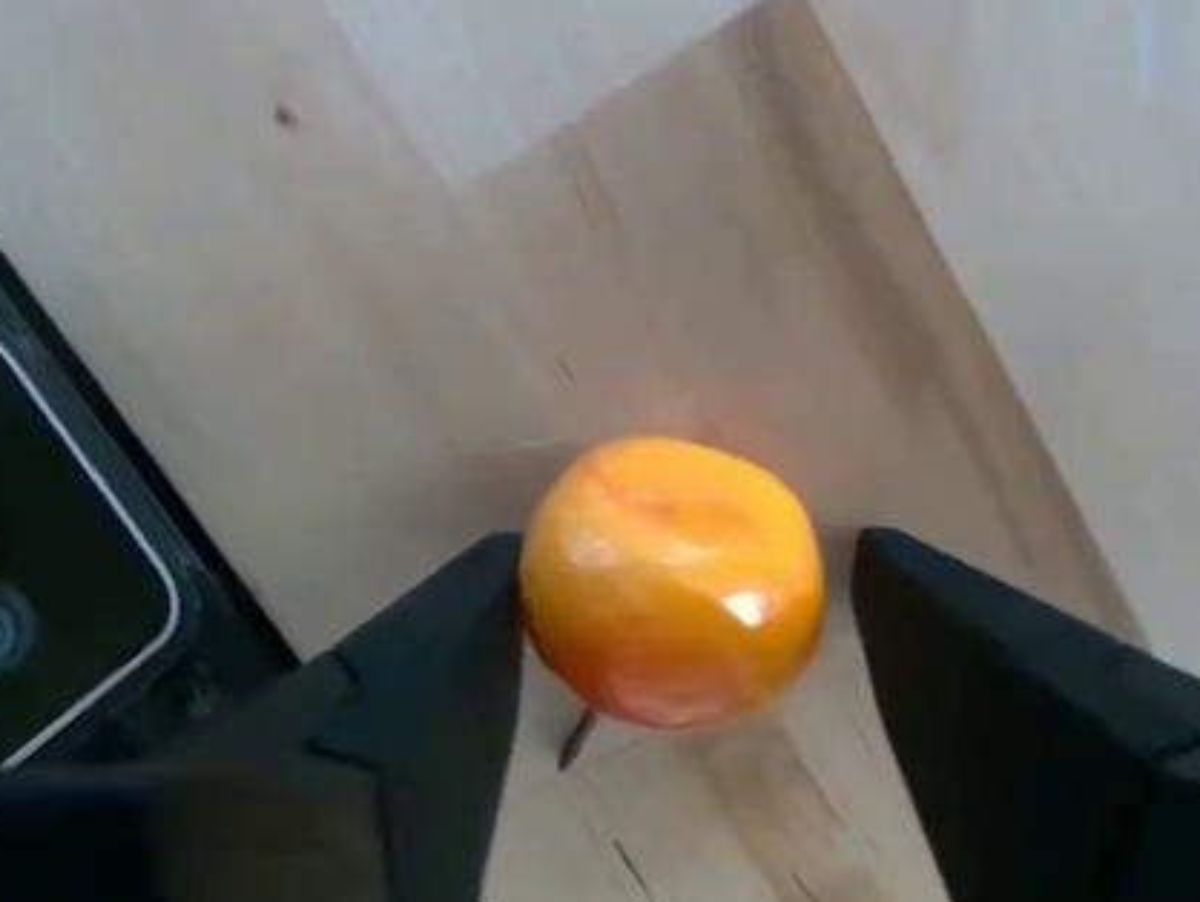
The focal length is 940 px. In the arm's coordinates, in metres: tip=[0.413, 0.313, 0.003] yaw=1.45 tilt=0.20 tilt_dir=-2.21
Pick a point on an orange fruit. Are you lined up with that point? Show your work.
Orange fruit: pixel (673, 584)
Going straight down, the gripper lands at: (708, 561)
Error right in the image ≈ -0.001 m
Error up in the image ≈ 0.007 m, after correcting for the viewing angle (in raw pixels, the point is below the landing spot)
Image right, in the arm's axes = (cos(yaw), sin(yaw)) = (cos(1.45), sin(1.45)) = (0.121, 0.993)
Image up, in the arm's axes = (-sin(yaw), cos(yaw)) = (-0.993, 0.121)
Move = error right × image right + error up × image up = -0.001 × (0.121, 0.993) + 0.007 × (-0.993, 0.121) = (-0.007, 0.000) m
Target = tip + move = (0.413, 0.313) + (-0.007, 0.000) = (0.406, 0.313) m
Length of the move = √((-0.007)² + 0.000²) = 0.007 m
Lined up (within 0.02 m)? 0.007 < 0.02, so yes
